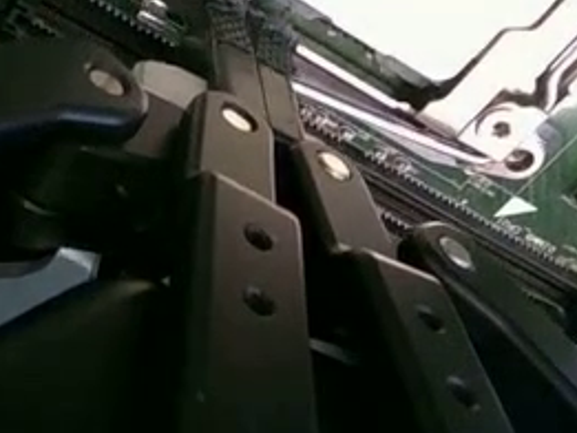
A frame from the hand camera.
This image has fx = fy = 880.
Question: How far off is the point at <323, 206> from whoever took this picture? Reply in plain English.
Answer: Roughly 11.4 cm from the viewpoint.

Question: Identify whichever of the point at <394, 356> and the point at <562, 164> lies farther from the camera. Reply in plain English.
Answer: The point at <562, 164> is more distant.

Question: Tell me: the point at <544, 427> or the point at <268, 370>, which is nearer the camera? Reply in plain English.
Answer: I'd say the point at <268, 370>.

Question: What's the camera's distance to the point at <321, 102>? Reply in plain English.
Answer: Roughly 16.8 cm from the viewpoint.

Question: From the point at <268, 370>, how far is the point at <394, 356>? Reply in plain English.
Answer: 1.8 cm or so.

Question: The point at <350, 177>: less than 17 cm from camera?
Answer: yes

Question: distance from the point at <562, 164> to the point at <544, 427>? Reply in plain English.
Answer: 9.1 cm

